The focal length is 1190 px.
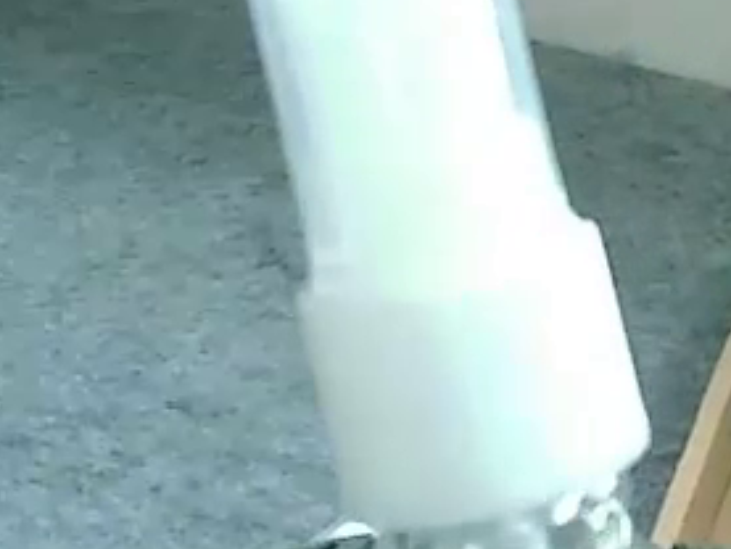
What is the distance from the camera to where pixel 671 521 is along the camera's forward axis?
0.245 m

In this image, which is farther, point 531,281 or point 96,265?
point 96,265

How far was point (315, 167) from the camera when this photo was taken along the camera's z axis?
88 millimetres

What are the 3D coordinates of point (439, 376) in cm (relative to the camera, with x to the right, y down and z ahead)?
(0.5, 0.7, 8.4)

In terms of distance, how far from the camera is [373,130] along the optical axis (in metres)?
0.085

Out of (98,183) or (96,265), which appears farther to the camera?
(98,183)

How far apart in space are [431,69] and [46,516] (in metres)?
0.268

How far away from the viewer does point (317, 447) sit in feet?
1.103

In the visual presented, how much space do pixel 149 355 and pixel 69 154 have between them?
0.436ft

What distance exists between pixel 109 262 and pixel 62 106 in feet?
0.389

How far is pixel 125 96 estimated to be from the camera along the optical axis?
20.38 inches

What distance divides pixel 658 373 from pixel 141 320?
163 mm

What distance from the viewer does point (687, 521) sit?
0.254 m

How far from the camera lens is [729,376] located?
0.922ft

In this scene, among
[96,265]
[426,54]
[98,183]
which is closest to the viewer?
[426,54]

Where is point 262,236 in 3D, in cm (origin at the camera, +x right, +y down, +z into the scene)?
(-3.5, -1.3, 42.5)

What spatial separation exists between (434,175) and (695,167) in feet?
1.233

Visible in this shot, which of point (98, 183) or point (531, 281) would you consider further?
point (98, 183)

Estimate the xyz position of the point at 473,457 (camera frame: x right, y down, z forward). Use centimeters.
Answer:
(0.8, 1.3, 8.5)

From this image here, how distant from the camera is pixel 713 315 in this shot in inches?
14.47

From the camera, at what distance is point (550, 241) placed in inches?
3.35

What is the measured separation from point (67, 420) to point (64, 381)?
0.018 metres

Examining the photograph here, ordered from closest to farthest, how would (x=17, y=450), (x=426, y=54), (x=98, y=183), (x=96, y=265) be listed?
(x=426, y=54)
(x=17, y=450)
(x=96, y=265)
(x=98, y=183)
